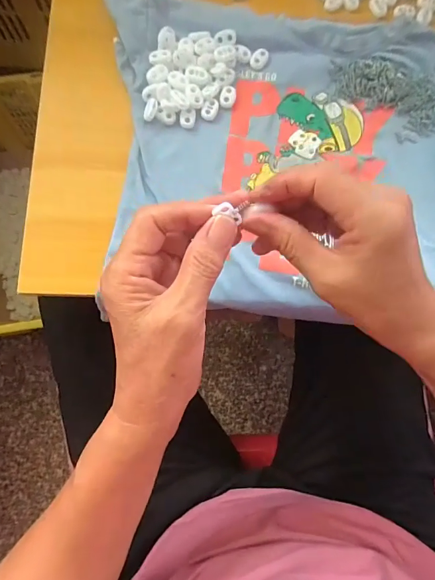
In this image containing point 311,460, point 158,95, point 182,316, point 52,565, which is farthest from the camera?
point 311,460

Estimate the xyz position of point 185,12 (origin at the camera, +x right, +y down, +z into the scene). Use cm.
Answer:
(-3.3, -28.3, 37.5)

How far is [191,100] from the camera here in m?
0.352

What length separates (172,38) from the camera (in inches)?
14.42

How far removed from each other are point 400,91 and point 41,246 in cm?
38.2

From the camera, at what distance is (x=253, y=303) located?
33.4cm

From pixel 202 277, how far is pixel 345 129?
10.14 inches

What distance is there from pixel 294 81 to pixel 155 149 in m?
0.158

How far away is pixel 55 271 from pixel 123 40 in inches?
9.22

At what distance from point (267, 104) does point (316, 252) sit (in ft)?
0.715

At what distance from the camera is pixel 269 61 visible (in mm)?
373

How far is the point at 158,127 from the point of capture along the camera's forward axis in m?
0.356

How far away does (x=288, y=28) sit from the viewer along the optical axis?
14.70 inches

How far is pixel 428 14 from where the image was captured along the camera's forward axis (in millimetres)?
391

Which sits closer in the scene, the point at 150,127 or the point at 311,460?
the point at 150,127

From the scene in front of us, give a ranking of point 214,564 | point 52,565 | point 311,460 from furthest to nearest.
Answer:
point 311,460, point 214,564, point 52,565

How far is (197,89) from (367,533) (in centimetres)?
43.9

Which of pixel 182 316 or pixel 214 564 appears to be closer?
pixel 182 316

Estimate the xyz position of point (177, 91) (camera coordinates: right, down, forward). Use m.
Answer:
(-0.038, -0.189, 0.350)

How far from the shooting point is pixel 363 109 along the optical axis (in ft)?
1.218

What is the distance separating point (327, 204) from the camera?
207mm

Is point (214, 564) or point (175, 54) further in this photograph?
point (175, 54)

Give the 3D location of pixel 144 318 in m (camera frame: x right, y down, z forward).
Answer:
(-0.039, 0.015, 0.198)
